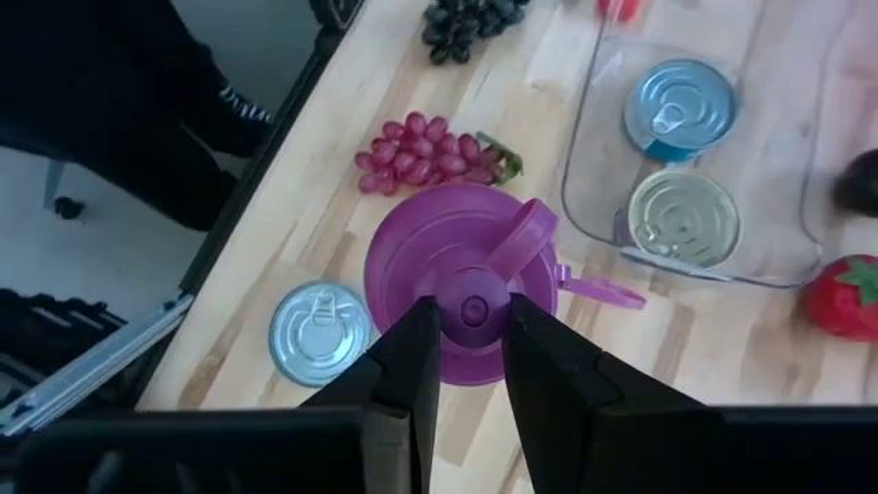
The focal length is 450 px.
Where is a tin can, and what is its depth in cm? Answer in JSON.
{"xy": [321, 321], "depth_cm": 36.1}
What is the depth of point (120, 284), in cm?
125.2
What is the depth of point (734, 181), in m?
0.398
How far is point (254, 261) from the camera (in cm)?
40.6
